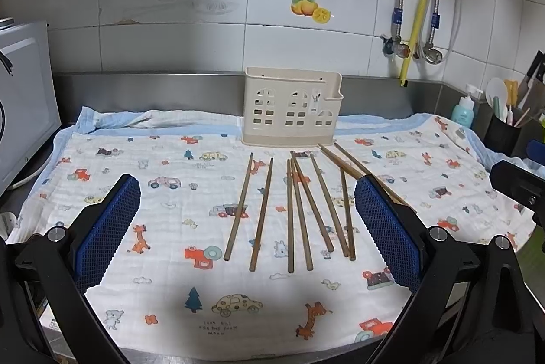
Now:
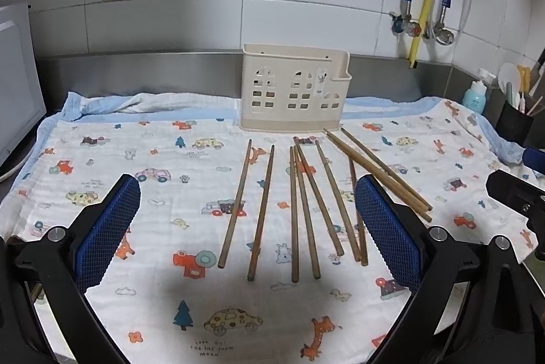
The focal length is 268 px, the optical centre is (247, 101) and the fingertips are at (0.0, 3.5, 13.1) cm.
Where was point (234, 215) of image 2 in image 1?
[237, 216]
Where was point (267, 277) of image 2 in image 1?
[266, 268]
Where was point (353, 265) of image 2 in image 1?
[343, 260]
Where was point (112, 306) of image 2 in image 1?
[129, 293]
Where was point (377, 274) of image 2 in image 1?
[364, 268]
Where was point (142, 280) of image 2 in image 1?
[157, 271]
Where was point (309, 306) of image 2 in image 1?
[303, 293]
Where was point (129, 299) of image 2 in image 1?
[145, 287]
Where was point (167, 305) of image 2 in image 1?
[179, 292]
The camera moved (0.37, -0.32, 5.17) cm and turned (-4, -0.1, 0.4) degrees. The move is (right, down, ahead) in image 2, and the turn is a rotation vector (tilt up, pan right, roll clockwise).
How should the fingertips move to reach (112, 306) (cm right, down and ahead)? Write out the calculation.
In image 1: (129, 293)
Lens distortion: too large to triangulate
Depth by eye ≈ 17.2 cm
Right of the camera ≈ -12.7 cm
Down from the camera ≈ 19.3 cm
From the fingertips = (right, down, depth) - fingertips = (-12.7, 19.3, 17.2) - (0.0, 3.5, 13.1) = (-12.7, 15.8, 4.1) cm
Between the fingers? no
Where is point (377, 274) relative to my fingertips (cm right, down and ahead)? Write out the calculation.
In image 1: (364, 268)
Lens distortion: too large to triangulate
Depth by eye ≈ 22.1 cm
Right of the camera ≈ 14.2 cm
Down from the camera ≈ 18.8 cm
From the fingertips = (right, down, depth) - fingertips = (14.2, 18.8, 22.1) - (0.0, 3.5, 13.1) = (14.2, 15.3, 9.0) cm
Between the fingers? no
